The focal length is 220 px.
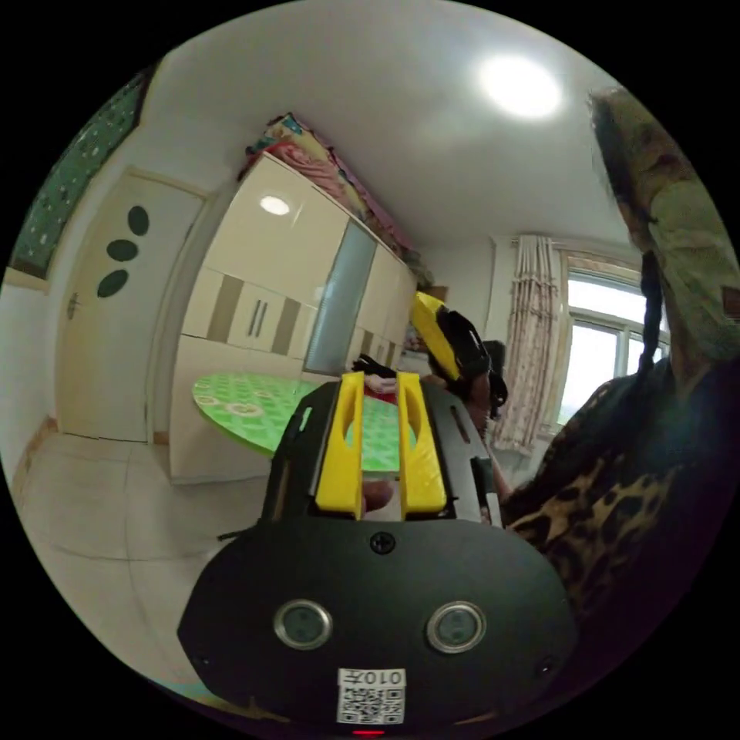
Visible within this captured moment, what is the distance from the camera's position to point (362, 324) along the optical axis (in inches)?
96.92

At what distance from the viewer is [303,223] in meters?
1.588

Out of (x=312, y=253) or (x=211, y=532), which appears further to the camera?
(x=312, y=253)

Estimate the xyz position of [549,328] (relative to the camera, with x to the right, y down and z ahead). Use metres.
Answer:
(2.133, -0.593, 2.044)

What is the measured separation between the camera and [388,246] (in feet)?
8.321

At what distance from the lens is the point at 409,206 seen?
2.573 m

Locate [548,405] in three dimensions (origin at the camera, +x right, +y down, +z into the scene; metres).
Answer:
(2.051, 0.313, 2.021)

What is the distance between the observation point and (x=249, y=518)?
117.6 centimetres

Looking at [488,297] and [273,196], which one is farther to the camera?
[488,297]

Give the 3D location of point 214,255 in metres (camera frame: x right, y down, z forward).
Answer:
(-1.108, -0.860, 1.133)

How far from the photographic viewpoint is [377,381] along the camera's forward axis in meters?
2.098

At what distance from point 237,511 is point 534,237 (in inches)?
177.08

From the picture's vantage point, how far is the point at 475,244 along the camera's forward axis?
2.976 metres

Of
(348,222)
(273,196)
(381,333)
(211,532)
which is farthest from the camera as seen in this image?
(381,333)

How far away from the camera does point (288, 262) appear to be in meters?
1.599

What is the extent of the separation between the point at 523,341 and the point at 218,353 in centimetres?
299.6

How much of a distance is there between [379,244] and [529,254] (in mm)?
2079

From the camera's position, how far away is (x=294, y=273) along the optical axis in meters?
1.661

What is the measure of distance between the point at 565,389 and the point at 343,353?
2850 mm

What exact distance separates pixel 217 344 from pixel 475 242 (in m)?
3.876

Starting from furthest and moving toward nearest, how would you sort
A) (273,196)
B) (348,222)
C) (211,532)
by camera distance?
(348,222), (273,196), (211,532)

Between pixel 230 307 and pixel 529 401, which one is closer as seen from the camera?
pixel 230 307

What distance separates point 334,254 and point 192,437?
2.026 metres
